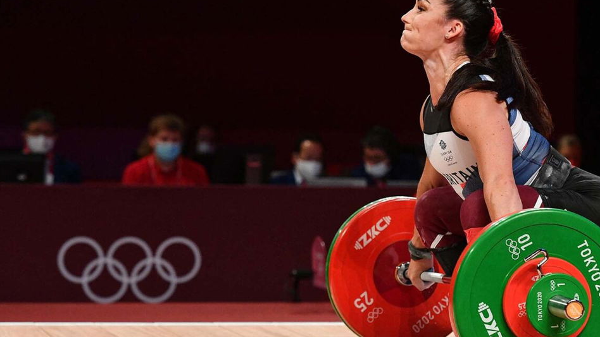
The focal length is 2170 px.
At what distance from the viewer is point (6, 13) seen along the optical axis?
1915cm

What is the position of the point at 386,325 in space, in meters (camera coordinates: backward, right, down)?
(-7.65, 0.30, 0.55)

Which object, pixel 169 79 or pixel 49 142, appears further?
pixel 169 79

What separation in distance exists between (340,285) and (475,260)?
213cm

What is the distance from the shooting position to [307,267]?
11.9m

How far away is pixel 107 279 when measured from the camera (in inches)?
455

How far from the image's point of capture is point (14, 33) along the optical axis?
63.1ft

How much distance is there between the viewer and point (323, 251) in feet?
36.2

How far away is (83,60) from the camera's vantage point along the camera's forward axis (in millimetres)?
19481

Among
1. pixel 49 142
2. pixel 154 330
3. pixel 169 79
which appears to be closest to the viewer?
pixel 154 330

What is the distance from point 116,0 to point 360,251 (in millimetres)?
12094

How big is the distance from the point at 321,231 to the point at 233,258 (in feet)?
1.67

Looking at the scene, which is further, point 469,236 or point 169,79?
point 169,79

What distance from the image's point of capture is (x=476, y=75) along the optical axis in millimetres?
6149

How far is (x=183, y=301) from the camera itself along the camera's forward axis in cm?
1165

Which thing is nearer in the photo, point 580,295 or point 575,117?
point 580,295

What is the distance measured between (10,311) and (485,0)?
4.90m

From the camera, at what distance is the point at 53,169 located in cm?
1409

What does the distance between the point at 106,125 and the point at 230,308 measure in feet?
28.0

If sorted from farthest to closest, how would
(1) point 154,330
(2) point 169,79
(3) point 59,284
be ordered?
(2) point 169,79, (3) point 59,284, (1) point 154,330

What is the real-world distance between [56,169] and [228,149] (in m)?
1.44

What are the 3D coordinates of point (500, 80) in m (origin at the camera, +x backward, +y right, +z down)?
(-6.21, 0.57, -0.25)

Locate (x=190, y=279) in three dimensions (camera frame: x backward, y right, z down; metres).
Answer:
(-11.69, -0.59, 0.60)
